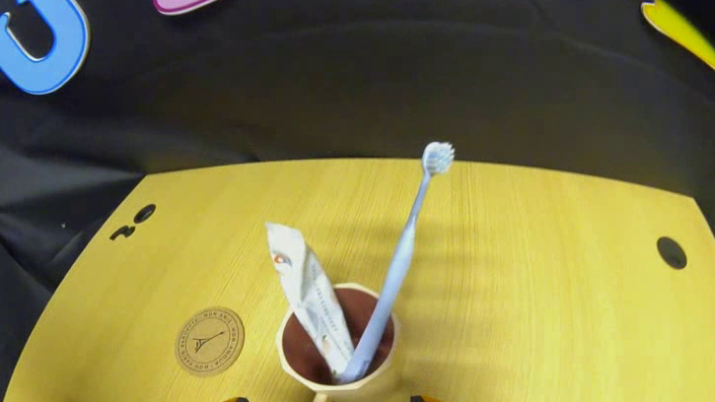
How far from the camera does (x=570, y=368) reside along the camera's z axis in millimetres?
193

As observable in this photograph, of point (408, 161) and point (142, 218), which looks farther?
point (142, 218)

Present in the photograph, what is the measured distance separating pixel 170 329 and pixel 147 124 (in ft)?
1.27

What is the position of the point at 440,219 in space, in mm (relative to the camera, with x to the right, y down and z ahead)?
(98, 22, 367)

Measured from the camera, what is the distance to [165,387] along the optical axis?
23.7 centimetres

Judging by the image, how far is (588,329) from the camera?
217mm

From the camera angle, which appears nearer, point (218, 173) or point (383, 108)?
point (383, 108)

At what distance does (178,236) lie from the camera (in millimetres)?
445

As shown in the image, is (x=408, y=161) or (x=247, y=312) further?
(x=408, y=161)

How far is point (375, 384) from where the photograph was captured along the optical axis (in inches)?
6.25

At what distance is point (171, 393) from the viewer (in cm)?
23.1

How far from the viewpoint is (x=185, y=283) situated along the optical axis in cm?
36.0

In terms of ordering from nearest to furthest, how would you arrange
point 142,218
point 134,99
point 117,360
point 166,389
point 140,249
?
point 166,389 < point 117,360 < point 134,99 < point 140,249 < point 142,218

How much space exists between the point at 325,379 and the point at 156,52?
0.45 metres

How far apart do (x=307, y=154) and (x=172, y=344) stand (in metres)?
0.37

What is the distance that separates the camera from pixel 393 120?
0.40 metres

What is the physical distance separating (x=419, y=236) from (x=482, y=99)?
0.656ft

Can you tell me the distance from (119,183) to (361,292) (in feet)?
2.46

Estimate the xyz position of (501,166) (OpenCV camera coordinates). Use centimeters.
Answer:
(20.8, -6.6, 43.0)

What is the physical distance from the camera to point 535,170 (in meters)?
0.41

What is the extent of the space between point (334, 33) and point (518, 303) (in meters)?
0.35

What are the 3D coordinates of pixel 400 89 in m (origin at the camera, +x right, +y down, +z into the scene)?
(0.052, -0.151, 0.352)

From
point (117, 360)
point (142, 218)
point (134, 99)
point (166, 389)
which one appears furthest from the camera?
point (142, 218)
